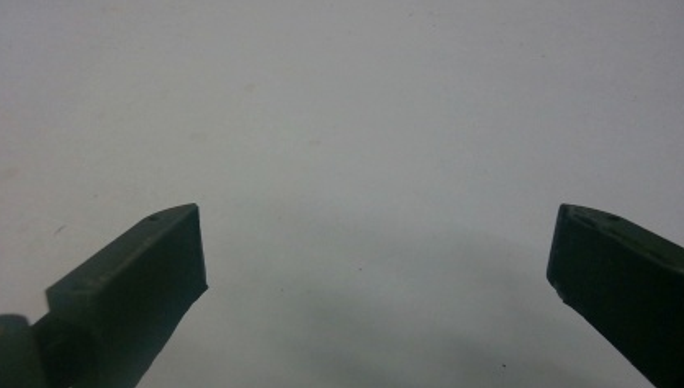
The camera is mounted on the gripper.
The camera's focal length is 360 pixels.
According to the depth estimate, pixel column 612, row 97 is 7.7 inches from the camera.
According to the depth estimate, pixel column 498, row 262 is 5.5 inches from the camera.
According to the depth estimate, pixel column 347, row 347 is 4.8 inches from the camera.
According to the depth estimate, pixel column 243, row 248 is 5.7 inches from the camera.
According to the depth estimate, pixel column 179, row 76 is 8.8 inches from the camera.
